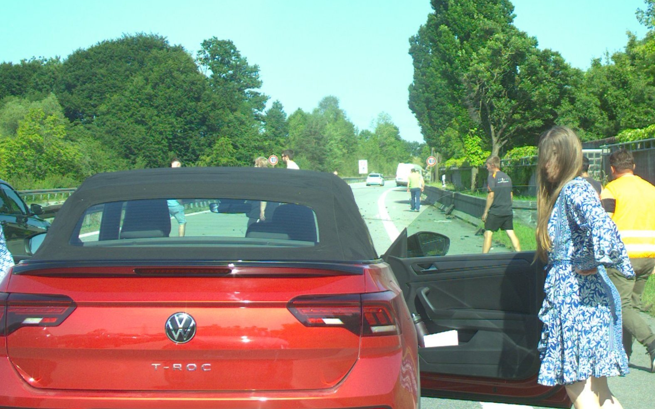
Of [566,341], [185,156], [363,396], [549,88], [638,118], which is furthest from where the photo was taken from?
[549,88]

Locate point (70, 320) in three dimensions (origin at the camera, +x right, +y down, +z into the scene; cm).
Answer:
(-92, 41, 511)

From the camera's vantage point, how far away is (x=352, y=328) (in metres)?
5.15

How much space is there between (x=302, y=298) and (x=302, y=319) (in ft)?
0.26

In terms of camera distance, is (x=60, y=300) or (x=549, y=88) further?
(x=549, y=88)

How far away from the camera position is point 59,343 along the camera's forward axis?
5.10 meters

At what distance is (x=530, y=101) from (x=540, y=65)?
146 centimetres

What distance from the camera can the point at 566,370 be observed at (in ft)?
20.5

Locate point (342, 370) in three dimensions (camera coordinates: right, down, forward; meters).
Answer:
(0.05, 0.59, 5.11)

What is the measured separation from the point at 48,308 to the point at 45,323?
85 millimetres

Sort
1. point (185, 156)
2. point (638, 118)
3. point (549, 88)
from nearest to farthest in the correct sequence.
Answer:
point (185, 156) < point (638, 118) < point (549, 88)

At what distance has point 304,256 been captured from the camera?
5212mm

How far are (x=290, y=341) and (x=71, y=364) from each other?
2.61ft

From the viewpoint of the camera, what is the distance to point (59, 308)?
525cm

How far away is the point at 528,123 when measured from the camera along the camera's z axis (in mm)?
52286

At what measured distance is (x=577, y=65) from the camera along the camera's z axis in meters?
50.6

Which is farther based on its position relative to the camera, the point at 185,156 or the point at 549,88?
the point at 549,88

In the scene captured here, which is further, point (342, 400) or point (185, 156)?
point (185, 156)

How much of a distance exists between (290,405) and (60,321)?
88 cm

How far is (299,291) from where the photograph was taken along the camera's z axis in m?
5.12

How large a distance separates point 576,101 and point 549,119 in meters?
1.16

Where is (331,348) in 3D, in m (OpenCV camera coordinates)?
(0.01, 0.51, 5.10)

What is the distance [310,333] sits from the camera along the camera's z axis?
5106 mm
